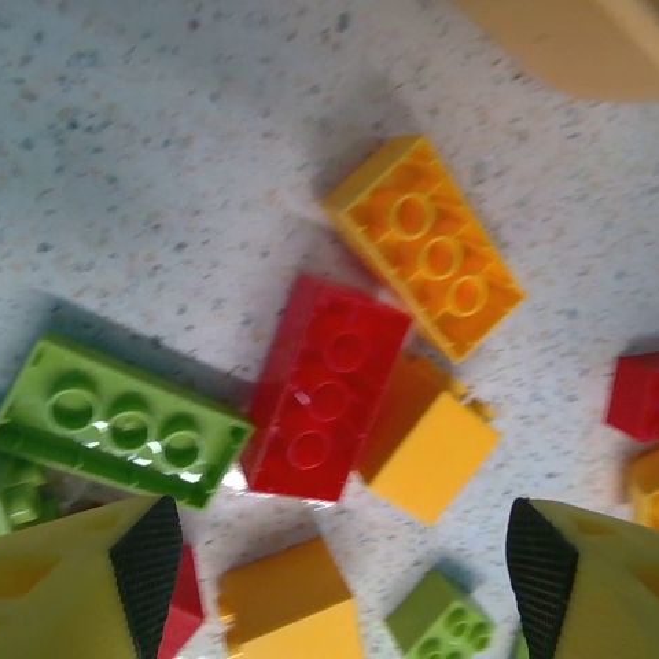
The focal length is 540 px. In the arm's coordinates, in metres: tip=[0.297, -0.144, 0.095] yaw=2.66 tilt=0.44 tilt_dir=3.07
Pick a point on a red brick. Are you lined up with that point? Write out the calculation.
Red brick: pixel (326, 387)
Going straight down, the gripper lands at: (238, 365)
Offset right in the image ≈ 0.022 m
Offset up in the image ≈ -0.002 m
Image right, in the arm's axes = (cos(yaw), sin(yaw)) = (cos(2.66), sin(2.66)) = (-0.886, 0.463)
Image up, in the arm's axes = (-sin(yaw), cos(yaw)) = (-0.463, -0.886)
Move = offset right * image right + offset up * image up = 0.022 * (-0.886, 0.463) + (-0.002) * (-0.463, -0.886) = (-0.019, 0.012) m
New position = tip + move = (0.297, -0.144) + (-0.019, 0.012) = (0.278, -0.132) m
Distance to move = sqrt((-0.019)^2 + 0.012^2) = 0.022 m
Lined up (within 0.02 m)? 0.022 >= 0.02, so no
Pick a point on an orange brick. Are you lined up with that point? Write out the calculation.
Orange brick: pixel (288, 597)
Going straight down, the gripper lands at: (238, 365)
Offset right in the image ≈ 0.008 m
Offset up in the image ≈ -0.076 m
Image right, in the arm's axes = (cos(yaw), sin(yaw)) = (cos(2.66), sin(2.66)) = (-0.886, 0.463)
Image up, in the arm's axes = (-sin(yaw), cos(yaw)) = (-0.463, -0.886)
Move = offset right * image right + offset up * image up = 0.008 * (-0.886, 0.463) + (-0.076) * (-0.463, -0.886) = (0.028, 0.071) m
New position = tip + move = (0.297, -0.144) + (0.028, 0.071) = (0.325, -0.073) m
Distance to move = sqrt(0.028^2 + 0.071^2) = 0.076 m
Lined up (within 0.02 m)? 0.076 >= 0.02, so no
